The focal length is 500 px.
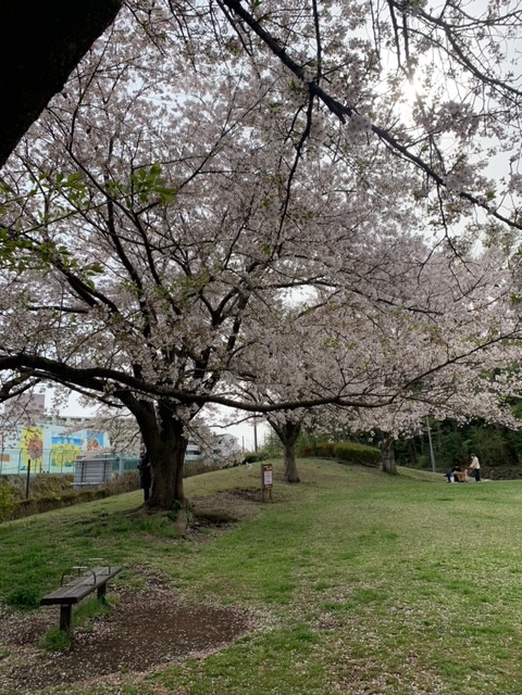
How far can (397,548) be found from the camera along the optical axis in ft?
25.0

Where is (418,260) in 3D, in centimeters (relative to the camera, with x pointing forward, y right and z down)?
(828, 258, -144)

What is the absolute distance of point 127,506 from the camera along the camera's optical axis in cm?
1229

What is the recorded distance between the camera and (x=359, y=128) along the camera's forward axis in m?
2.67

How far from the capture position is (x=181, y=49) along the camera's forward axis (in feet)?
15.3

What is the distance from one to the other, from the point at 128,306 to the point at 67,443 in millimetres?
22570

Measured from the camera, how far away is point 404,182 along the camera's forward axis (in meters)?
5.03

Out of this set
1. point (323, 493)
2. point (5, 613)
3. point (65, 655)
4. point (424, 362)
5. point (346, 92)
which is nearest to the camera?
point (346, 92)

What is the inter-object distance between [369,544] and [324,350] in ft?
12.0

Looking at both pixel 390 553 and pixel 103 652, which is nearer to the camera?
pixel 103 652

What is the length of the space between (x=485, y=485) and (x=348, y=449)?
920 cm

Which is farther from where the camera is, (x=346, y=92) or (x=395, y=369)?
(x=395, y=369)

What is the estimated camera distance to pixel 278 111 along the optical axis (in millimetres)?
3688

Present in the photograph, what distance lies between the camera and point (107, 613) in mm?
5184

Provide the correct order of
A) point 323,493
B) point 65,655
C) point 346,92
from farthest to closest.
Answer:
point 323,493 > point 65,655 > point 346,92

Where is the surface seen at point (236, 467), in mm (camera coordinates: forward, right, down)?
(21844, -1059, 5203)

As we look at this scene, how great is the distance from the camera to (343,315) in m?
8.20

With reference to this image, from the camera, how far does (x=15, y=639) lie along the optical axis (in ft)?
15.2

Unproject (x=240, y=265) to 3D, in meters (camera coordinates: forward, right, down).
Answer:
(8.09, -0.32, -1.32)

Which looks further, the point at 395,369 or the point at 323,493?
the point at 323,493

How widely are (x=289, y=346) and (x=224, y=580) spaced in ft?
13.1

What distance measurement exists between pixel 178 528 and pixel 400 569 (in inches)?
187

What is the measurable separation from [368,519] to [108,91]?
9.22 metres
